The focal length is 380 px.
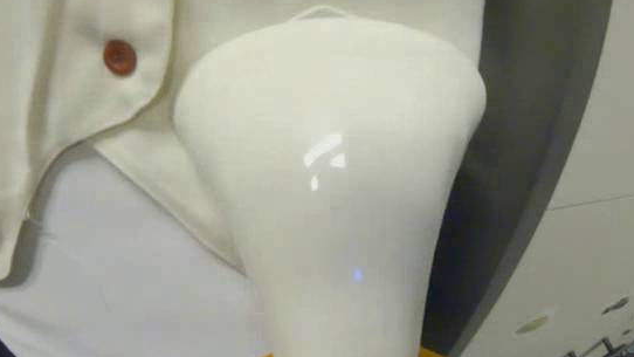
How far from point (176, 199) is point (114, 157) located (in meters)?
0.04

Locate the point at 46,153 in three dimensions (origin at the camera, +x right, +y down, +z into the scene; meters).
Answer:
(-0.124, -0.014, 0.142)

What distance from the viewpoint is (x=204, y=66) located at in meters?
0.13

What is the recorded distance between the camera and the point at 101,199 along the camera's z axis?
0.16 meters

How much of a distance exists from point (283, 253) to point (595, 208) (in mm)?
202

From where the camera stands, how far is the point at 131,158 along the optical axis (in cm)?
15.0

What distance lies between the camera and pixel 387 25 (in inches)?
5.17

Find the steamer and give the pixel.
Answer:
[337,193]

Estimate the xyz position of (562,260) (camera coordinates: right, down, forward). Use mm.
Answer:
(174, 66, 227)

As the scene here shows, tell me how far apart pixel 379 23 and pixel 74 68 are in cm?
12.3

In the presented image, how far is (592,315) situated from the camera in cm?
33.6

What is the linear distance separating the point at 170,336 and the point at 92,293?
2.31 inches

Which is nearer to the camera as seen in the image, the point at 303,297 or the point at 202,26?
the point at 303,297

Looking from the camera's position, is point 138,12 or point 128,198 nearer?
point 138,12

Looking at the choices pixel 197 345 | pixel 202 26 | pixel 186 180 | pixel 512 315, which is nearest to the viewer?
pixel 202 26

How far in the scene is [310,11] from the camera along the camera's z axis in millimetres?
129

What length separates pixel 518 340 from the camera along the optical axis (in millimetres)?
327

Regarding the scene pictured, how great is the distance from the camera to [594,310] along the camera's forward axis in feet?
1.07
